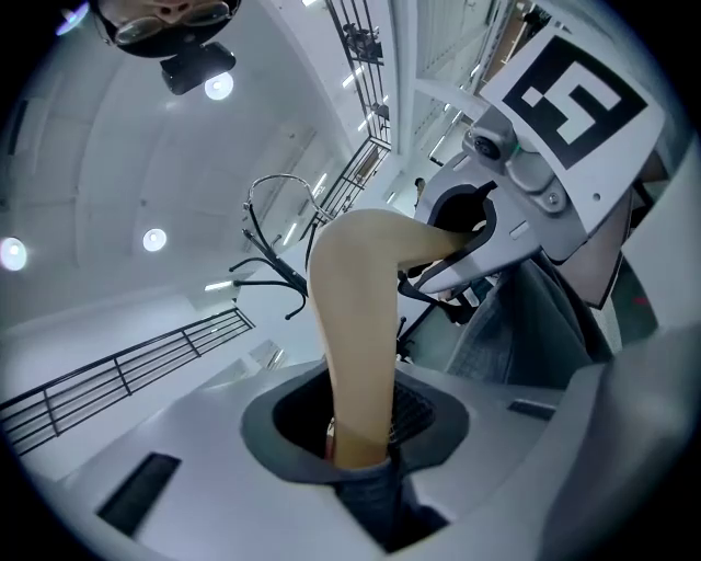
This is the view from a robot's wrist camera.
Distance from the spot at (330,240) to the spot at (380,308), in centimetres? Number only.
5
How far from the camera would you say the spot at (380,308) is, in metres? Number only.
0.09
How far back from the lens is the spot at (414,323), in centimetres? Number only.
292
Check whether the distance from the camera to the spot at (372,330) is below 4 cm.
no
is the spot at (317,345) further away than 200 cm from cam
yes
